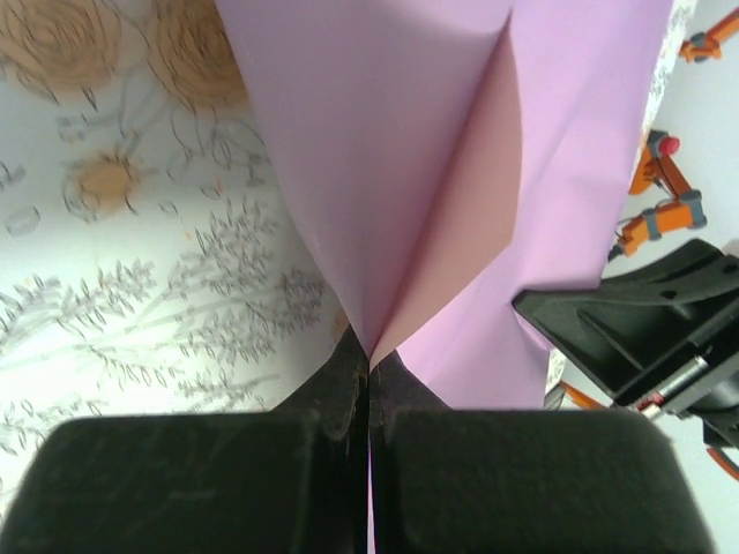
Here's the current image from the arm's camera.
Query: Looking at this photo, what's the depth of the paper at column 381, row 149? Answer in meters. Number only.
Result: 0.140
Query: Looking at this photo, what's the depth of point column 682, row 254? Answer in meters. Number only.
Result: 0.265
Query: Looking at this photo, what's the depth of point column 686, row 300? Answer in meters. Number only.
Result: 0.236
